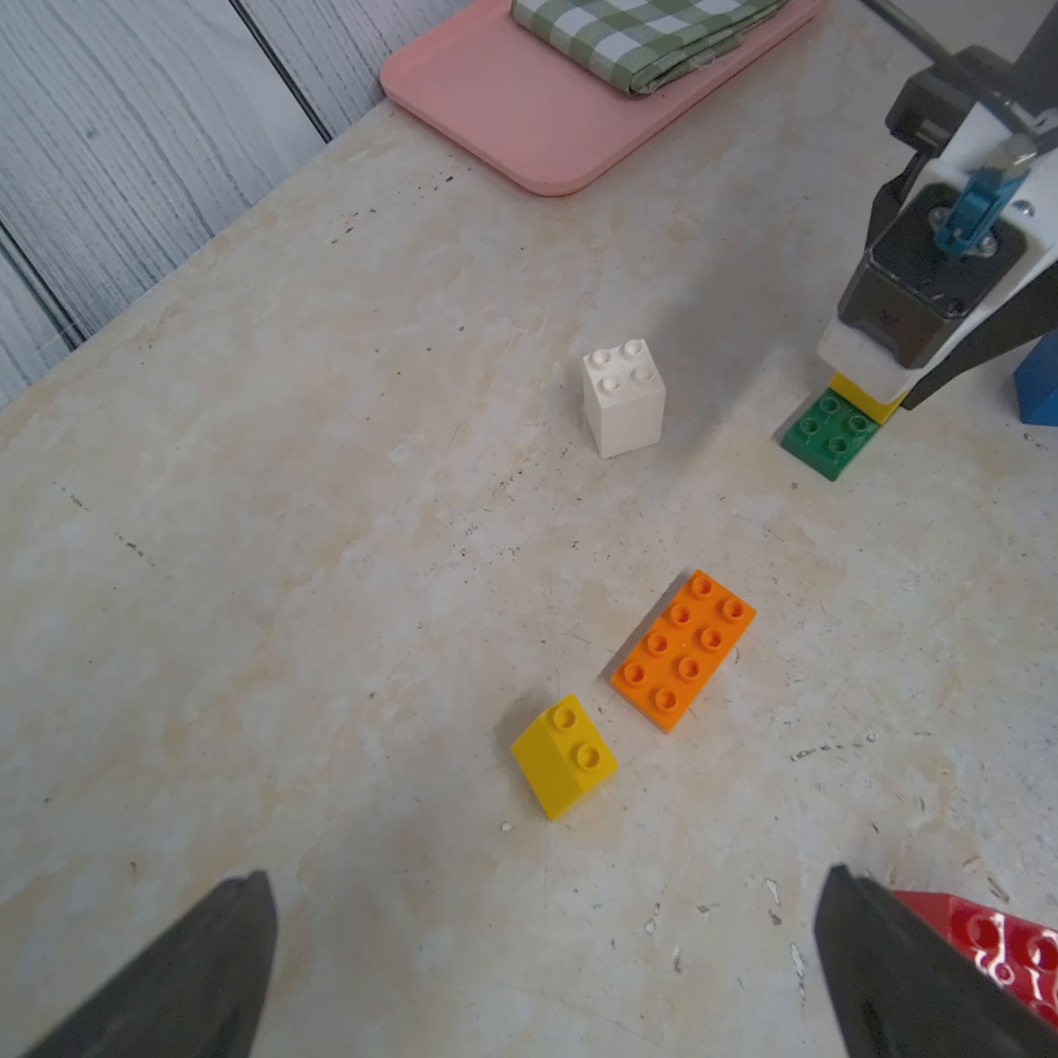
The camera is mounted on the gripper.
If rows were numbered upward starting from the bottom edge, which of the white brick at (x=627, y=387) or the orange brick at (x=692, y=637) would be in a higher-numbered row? The white brick.
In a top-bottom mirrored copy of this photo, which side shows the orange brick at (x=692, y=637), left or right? Right.
